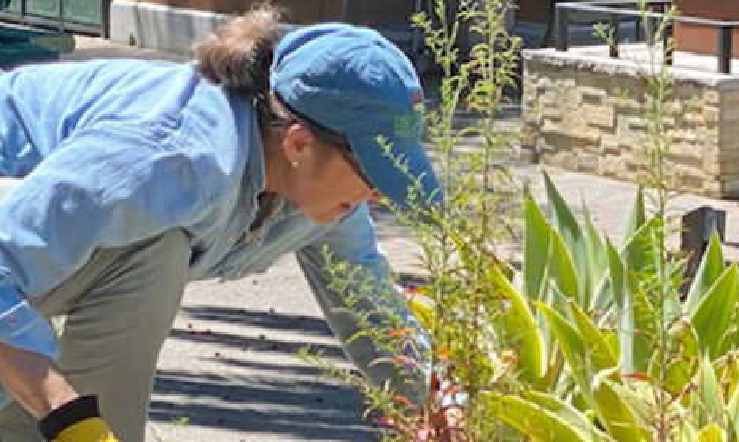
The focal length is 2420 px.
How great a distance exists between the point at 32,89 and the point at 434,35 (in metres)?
0.66

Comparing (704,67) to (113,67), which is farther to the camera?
(704,67)

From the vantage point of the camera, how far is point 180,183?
3602 mm

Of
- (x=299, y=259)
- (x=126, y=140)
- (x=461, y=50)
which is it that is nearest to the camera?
(x=126, y=140)

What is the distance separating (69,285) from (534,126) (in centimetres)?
803

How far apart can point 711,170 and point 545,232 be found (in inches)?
243

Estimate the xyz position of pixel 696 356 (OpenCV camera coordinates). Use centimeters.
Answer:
(52, 22, 389)

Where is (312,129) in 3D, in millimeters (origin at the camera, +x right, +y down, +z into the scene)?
(-87, -140, 3694)

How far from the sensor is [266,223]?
3.97 meters

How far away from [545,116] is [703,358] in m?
7.89

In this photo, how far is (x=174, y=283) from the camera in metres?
3.71

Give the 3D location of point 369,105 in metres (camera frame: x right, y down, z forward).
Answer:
(0.00, -0.17, 3.64)

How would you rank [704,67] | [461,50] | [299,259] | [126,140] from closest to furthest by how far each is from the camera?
[126,140] → [299,259] → [704,67] → [461,50]

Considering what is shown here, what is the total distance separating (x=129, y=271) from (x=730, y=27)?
23.4ft

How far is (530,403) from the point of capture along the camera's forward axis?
12.5 feet

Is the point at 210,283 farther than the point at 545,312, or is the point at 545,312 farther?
the point at 210,283

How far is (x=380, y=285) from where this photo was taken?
4011mm

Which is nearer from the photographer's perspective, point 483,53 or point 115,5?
point 483,53

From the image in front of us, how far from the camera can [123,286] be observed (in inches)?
145

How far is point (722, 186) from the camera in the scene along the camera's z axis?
1061 centimetres

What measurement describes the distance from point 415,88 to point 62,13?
13891mm

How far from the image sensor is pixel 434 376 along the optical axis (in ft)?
11.3

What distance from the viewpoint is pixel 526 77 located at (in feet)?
38.2
